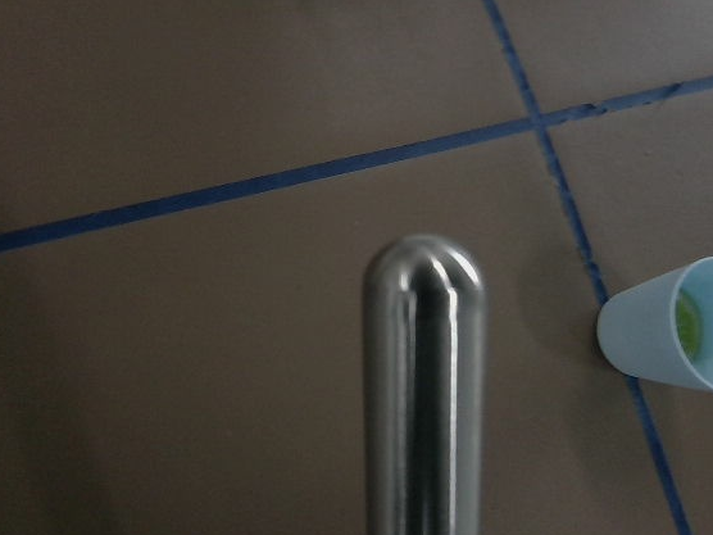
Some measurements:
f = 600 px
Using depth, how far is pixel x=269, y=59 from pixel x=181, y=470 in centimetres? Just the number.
25.4
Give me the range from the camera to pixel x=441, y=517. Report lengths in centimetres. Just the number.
13.6
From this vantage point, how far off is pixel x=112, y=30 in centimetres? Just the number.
36.6
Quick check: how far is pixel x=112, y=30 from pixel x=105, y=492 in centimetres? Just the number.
26.7
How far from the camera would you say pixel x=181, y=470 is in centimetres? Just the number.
32.7
